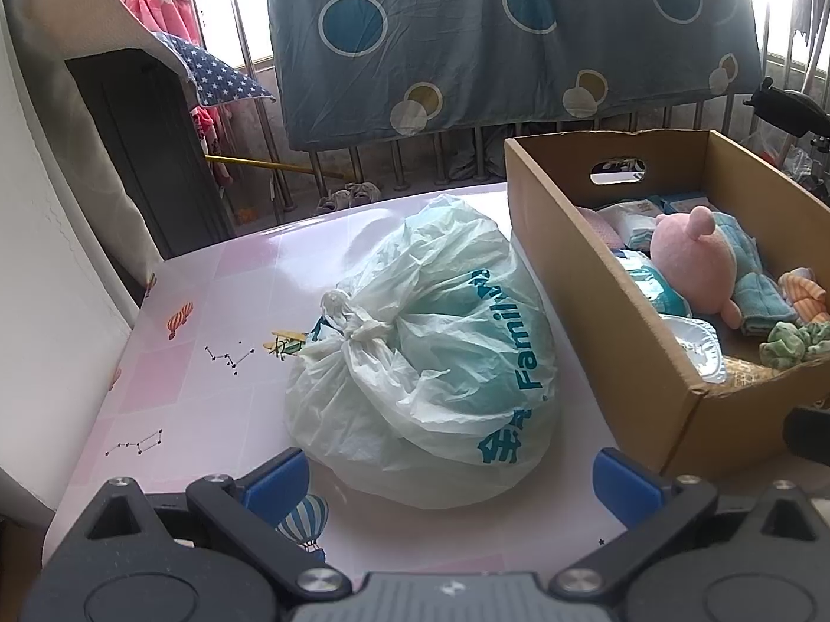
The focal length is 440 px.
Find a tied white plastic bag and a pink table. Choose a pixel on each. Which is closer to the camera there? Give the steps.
Tied white plastic bag: at (430, 349), depth ~ 28.5 cm
Pink table: at (223, 313), depth ~ 48.3 cm
Depths: 28.5 < 48.3
Answer: tied white plastic bag
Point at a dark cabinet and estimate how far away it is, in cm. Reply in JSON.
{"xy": [146, 154], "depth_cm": 60.6}
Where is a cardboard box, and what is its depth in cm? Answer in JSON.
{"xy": [654, 372], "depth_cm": 22.1}
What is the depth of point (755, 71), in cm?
111.6
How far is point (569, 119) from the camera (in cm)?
133.4
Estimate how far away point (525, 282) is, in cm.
32.2
